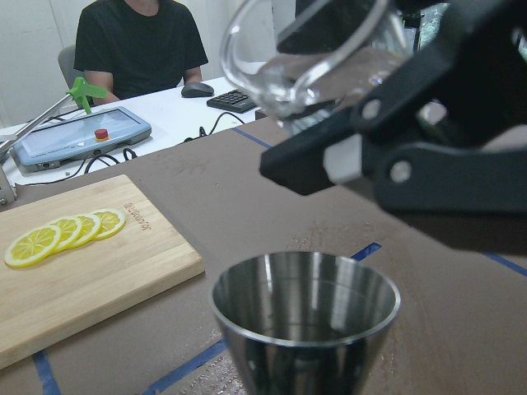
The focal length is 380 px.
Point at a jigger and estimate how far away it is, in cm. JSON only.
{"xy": [305, 318], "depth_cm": 14.2}
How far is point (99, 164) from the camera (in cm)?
76.9
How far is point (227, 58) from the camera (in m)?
0.111
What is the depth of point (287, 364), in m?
0.090
